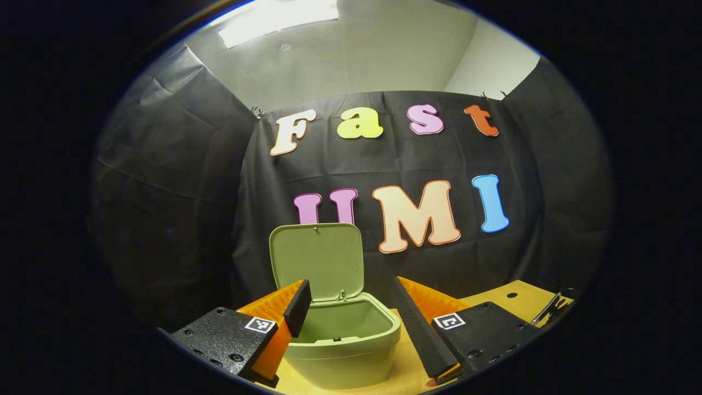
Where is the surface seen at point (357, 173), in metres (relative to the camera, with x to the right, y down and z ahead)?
(0.032, -0.126, 0.737)

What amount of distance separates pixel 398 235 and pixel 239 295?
0.878 metres

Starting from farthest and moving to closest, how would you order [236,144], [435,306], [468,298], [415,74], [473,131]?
1. [415,74]
2. [236,144]
3. [473,131]
4. [468,298]
5. [435,306]

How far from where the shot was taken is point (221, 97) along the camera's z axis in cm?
57.3

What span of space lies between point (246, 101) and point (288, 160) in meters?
2.086

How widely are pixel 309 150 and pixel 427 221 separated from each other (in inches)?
25.57

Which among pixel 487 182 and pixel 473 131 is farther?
pixel 473 131

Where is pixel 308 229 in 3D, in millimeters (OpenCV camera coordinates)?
(-81, 64, 329)

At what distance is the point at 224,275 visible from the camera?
618 mm

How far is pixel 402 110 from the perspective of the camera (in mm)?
788

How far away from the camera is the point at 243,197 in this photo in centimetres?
79.8

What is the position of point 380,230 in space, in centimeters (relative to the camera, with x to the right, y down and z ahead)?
(12.0, 13.7, 66.6)

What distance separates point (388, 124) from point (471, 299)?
1.021 meters

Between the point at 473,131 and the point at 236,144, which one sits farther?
the point at 236,144

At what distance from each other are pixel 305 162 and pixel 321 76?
175.0 cm

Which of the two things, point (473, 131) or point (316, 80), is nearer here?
point (473, 131)

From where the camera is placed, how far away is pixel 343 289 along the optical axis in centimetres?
33.4

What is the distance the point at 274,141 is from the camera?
87.3cm

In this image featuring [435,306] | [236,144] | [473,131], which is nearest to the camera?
[435,306]

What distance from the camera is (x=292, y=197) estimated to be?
30.35 inches

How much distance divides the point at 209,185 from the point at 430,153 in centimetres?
100.4

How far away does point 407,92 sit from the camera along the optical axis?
0.814 meters

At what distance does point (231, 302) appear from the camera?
0.591 meters
